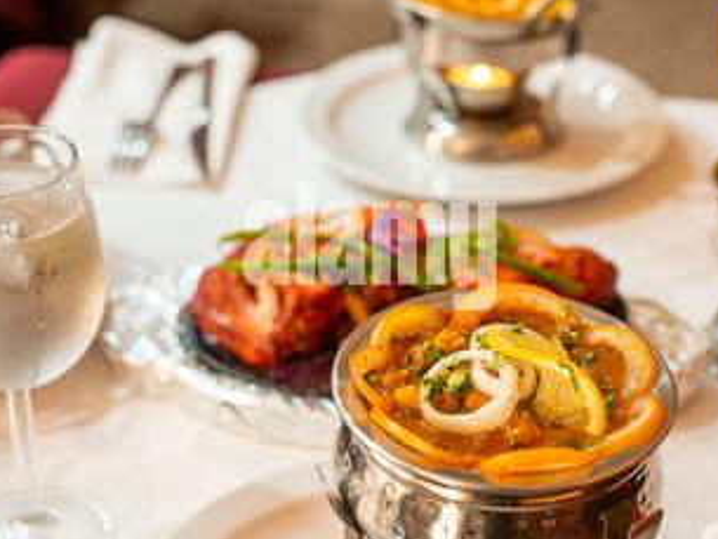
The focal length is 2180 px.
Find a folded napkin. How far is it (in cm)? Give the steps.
Position in the image: (135, 90)
Endpoints: (50, 104), (243, 90)
Size in the image = sqrt((243 - 50)**2 + (104 - 90)**2) = 194 px
Real size ~ 11.8 cm
Depth = focal length * real size / size in the image = 2180 * 11.8 / 194 = 132.6 cm
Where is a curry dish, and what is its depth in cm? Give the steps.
Position in the image: (509, 384)
Endpoints: (349, 368), (662, 401)
Size in the image = sqrt((662 - 349)**2 + (401 - 368)**2) = 315 px
Real size ~ 11.2 cm
Depth = focal length * real size / size in the image = 2180 * 11.2 / 315 = 77.5 cm
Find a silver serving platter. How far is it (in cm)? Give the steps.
Position in the image: (278, 406)
Endpoints: (104, 349), (707, 363)
Size in the image = sqrt((707 - 104)**2 + (363 - 349)**2) = 603 px
Real size ~ 28.5 cm
Depth = focal length * real size / size in the image = 2180 * 28.5 / 603 = 103.0 cm
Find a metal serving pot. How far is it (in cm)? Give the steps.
Position in the image: (488, 518)
Endpoints: (330, 493), (653, 537)
Size in the image = sqrt((653 - 330)**2 + (537 - 493)**2) = 326 px
Real size ~ 11.5 cm
Depth = focal length * real size / size in the image = 2180 * 11.5 / 326 = 76.9 cm
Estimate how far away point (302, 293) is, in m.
1.021
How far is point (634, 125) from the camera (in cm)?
130.4
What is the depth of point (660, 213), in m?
1.220
